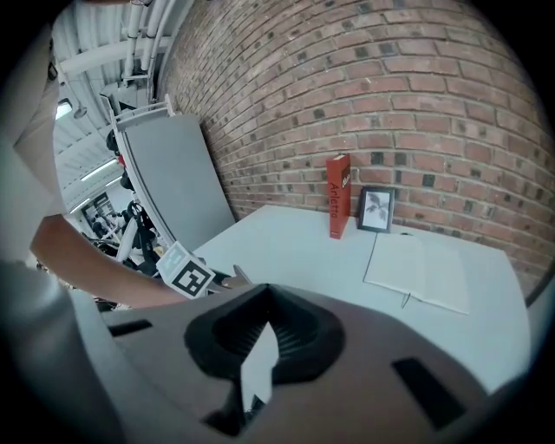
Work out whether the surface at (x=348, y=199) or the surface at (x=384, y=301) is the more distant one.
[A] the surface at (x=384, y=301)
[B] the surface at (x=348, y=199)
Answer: B
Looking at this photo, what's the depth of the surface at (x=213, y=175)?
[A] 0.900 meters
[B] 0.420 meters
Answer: A
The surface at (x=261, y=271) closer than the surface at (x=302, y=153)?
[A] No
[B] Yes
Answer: B
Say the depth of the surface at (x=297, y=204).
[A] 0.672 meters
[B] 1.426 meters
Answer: A
